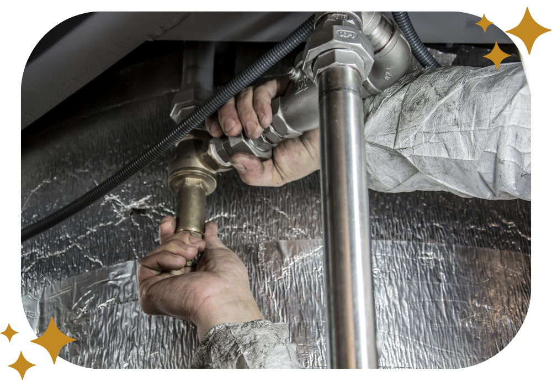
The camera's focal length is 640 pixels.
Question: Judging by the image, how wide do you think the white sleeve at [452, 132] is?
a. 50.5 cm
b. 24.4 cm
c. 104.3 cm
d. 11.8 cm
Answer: d. 11.8 cm

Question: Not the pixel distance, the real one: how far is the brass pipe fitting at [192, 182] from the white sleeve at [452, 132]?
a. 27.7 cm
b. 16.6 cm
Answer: a. 27.7 cm

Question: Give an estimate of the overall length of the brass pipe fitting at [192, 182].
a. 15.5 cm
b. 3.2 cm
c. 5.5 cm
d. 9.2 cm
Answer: a. 15.5 cm

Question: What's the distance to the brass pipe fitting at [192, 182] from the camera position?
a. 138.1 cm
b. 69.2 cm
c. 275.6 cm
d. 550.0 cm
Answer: b. 69.2 cm

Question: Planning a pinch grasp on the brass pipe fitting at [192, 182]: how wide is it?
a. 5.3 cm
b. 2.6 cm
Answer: a. 5.3 cm

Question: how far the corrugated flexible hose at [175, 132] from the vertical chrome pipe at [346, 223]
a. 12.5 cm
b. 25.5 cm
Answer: b. 25.5 cm

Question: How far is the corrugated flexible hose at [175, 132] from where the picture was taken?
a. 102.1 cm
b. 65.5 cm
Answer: b. 65.5 cm

